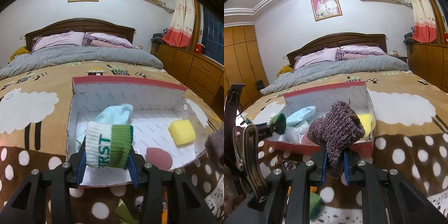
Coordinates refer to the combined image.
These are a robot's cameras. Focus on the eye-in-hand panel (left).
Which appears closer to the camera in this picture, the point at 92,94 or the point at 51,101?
the point at 92,94

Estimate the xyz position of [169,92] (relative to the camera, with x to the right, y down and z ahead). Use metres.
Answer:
(0.143, -0.049, 0.231)

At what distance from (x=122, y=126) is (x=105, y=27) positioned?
2.096 metres

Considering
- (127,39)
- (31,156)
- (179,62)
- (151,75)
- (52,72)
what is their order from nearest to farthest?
1. (31,156)
2. (52,72)
3. (151,75)
4. (179,62)
5. (127,39)

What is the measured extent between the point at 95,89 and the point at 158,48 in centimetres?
216.1

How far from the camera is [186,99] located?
0.419 metres

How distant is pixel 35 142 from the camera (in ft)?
0.518

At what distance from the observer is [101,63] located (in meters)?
0.685

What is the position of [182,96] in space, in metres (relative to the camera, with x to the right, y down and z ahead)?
(0.193, -0.044, 0.242)

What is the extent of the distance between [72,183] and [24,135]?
0.182 m

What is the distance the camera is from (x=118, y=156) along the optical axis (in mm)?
98

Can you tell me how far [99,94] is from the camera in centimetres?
21.0

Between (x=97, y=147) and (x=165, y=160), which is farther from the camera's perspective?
(x=165, y=160)

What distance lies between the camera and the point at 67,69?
55.2cm

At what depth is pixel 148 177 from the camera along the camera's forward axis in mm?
63

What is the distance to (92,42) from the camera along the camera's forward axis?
1.131 meters

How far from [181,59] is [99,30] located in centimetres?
148.5
